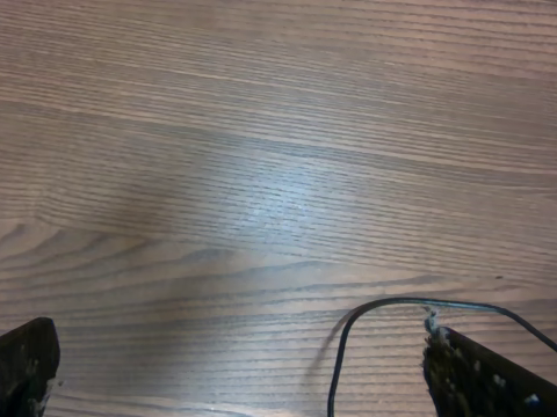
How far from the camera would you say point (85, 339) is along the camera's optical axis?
271mm

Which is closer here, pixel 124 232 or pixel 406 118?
pixel 124 232

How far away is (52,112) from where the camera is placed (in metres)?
0.273

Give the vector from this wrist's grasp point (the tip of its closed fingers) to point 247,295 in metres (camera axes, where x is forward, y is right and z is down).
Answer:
(0.200, -0.016, 0.035)

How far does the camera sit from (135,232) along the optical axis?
281 mm

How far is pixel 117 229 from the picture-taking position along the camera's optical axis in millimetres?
279

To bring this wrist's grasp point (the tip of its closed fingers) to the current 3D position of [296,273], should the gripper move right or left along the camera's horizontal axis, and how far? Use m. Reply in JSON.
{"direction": "right", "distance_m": 0.023}

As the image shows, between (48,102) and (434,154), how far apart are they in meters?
0.314

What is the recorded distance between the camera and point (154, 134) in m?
0.287

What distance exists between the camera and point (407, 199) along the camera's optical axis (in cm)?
32.3

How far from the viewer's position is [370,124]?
319 mm

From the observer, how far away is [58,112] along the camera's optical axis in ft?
0.898

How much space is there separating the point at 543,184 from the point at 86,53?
1.305 feet

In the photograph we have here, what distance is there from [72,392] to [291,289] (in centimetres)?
18.3

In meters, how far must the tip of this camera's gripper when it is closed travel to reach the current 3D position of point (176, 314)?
0.208

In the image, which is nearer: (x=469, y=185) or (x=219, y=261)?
(x=219, y=261)

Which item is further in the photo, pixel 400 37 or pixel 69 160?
pixel 400 37

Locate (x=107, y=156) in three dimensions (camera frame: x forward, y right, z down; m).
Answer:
(0.279, -0.131, -0.040)

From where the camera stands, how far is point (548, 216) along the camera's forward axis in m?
0.346

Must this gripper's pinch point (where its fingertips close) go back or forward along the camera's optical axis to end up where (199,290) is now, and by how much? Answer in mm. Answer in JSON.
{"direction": "forward", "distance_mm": 194}

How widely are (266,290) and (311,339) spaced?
2.14 inches

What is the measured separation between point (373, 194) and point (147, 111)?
0.631ft

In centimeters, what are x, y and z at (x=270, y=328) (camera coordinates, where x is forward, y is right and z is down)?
(29.8, -0.6, 9.5)

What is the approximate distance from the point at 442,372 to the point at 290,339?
0.725 ft

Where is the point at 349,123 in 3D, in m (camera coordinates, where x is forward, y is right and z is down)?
(0.316, 0.058, -0.070)
